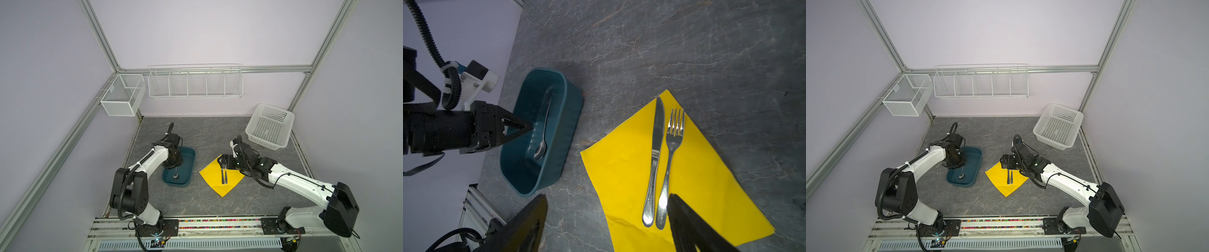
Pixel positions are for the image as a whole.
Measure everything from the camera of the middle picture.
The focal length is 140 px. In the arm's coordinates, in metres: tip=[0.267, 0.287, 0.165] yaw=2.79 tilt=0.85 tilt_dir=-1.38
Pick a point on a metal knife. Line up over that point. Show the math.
Metal knife: at (658, 127)
Spot straight below the gripper: (654, 176)
Gap right in the picture ≈ 0.012 m
Gap up in the picture ≈ 0.072 m
Picture right, in the arm's axes = (cos(yaw), sin(yaw)) = (cos(2.79), sin(2.79)) = (-0.939, 0.344)
Picture up, in the arm's axes = (-sin(yaw), cos(yaw)) = (-0.344, -0.939)
Move = gap right × picture right + gap up × picture up = 0.012 × (-0.939, 0.344) + 0.072 × (-0.344, -0.939) = (-0.036, -0.063) m
Goal = tip + move = (0.267, 0.287) + (-0.036, -0.063) = (0.231, 0.224) m
Distance to move = √((-0.036)² + (-0.063)²) = 0.073 m
Lined up before the move (within 0.02 m)? 0.073 ≥ 0.02, so no
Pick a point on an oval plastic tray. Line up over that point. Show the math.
Oval plastic tray: at (569, 131)
Spot straight below the gripper: (654, 176)
Gap right in the picture ≈ -0.165 m
Gap up in the picture ≈ 0.079 m
Picture right, in the arm's axes = (cos(yaw), sin(yaw)) = (cos(2.79), sin(2.79)) = (-0.939, 0.344)
Picture up, in the arm's axes = (-sin(yaw), cos(yaw)) = (-0.344, -0.939)
Move = gap right × picture right + gap up × picture up = -0.165 × (-0.939, 0.344) + 0.079 × (-0.344, -0.939) = (0.128, -0.131) m
Goal = tip + move = (0.267, 0.287) + (0.128, -0.131) = (0.395, 0.156) m
Distance to move = √(0.128² + (-0.131)²) = 0.183 m
Lined up before the move (within 0.02 m)? 0.183 ≥ 0.02, so no
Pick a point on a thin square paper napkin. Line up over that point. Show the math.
Thin square paper napkin: at (620, 170)
Spot straight below the gripper: (654, 176)
Gap right in the picture ≈ -0.056 m
Gap up in the picture ≈ 0.006 m
Picture right, in the arm's axes = (cos(yaw), sin(yaw)) = (cos(2.79), sin(2.79)) = (-0.939, 0.344)
Picture up, in the arm's axes = (-sin(yaw), cos(yaw)) = (-0.344, -0.939)
Move = gap right × picture right + gap up × picture up = -0.056 × (-0.939, 0.344) + 0.006 × (-0.344, -0.939) = (0.051, -0.025) m
Goal = tip + move = (0.267, 0.287) + (0.051, -0.025) = (0.318, 0.262) m
Distance to move = √(0.051² + (-0.025)²) = 0.057 m
Lined up before the move (within 0.02 m)? 0.057 ≥ 0.02, so no
